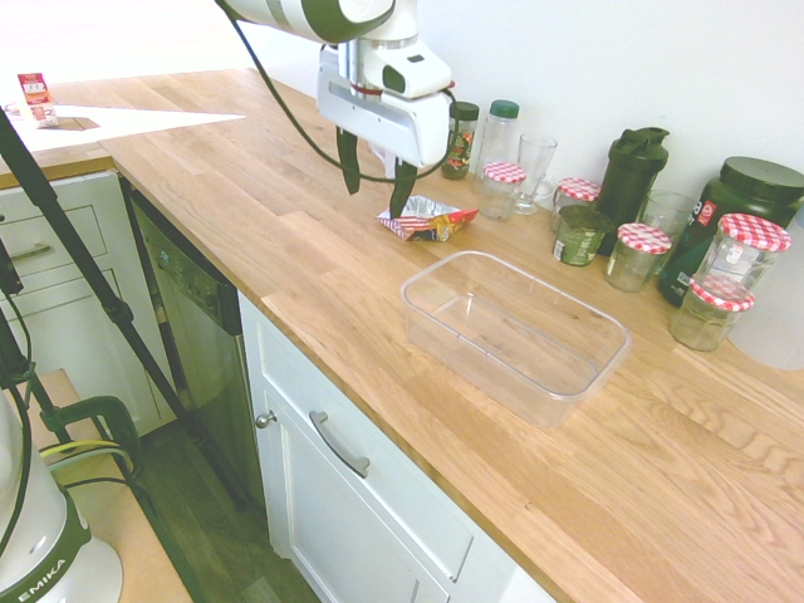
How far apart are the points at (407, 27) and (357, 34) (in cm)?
9.0
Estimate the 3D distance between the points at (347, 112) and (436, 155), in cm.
13.7
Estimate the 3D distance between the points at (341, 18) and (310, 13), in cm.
2.5
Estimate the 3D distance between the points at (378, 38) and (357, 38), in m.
0.061
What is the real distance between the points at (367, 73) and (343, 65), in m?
0.037
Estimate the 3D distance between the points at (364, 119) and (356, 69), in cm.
7.1
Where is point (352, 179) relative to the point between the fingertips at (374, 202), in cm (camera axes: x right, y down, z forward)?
-3.1, -3.3, 0.1
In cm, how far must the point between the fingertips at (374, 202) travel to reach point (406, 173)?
9.4
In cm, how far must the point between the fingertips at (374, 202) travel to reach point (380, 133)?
11.6
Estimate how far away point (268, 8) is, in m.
0.439
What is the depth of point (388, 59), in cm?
50.6
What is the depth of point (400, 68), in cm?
50.3
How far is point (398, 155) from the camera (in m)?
0.576
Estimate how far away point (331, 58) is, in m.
0.599
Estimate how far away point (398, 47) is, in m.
0.509
